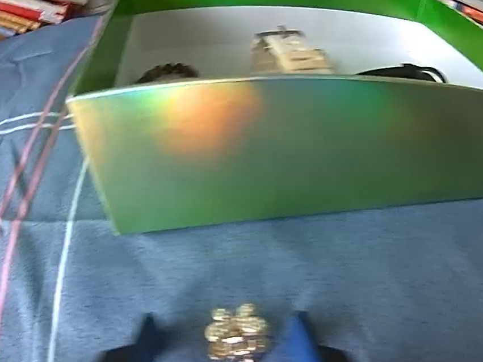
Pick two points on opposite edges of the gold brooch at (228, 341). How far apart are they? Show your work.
Real size ~ 2.3 cm
Opposite edges: (207, 345), (269, 335)
Size in the image = sqrt((269 - 207)**2 + (345 - 335)**2) = 63 px
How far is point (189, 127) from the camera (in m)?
0.11
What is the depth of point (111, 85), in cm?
15.2
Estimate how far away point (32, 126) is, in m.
0.21
